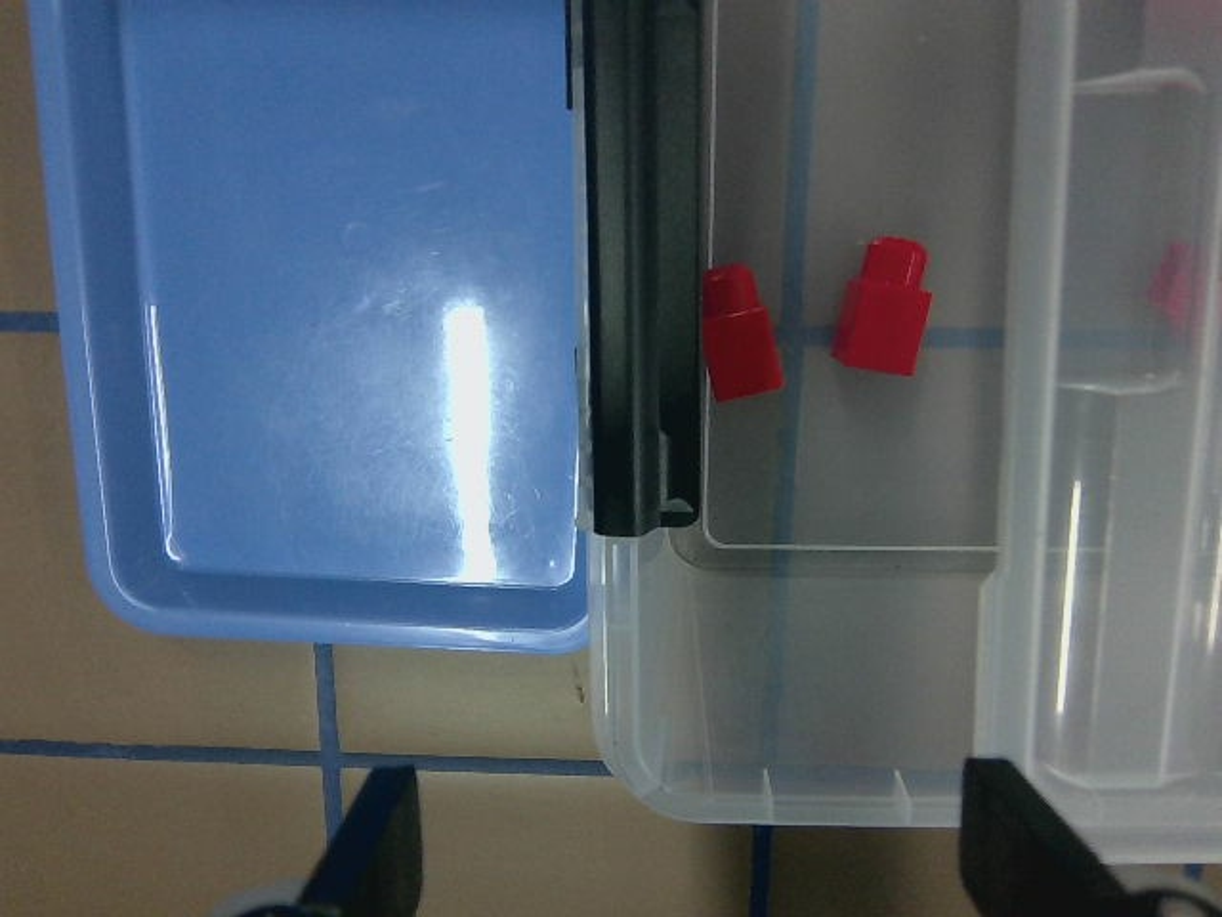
Operator: Can you estimate how long the red block at pixel (884, 314) is? No need to be exact.
Robot: About 6 cm
Operator: How wide must the gripper open to fit around the red block at pixel (884, 314)? No need to be exact.
Robot: About 3 cm
Operator: Looking at this photo, what's the depth of the red block at pixel (884, 314)? No need to be exact.
Robot: About 38 cm
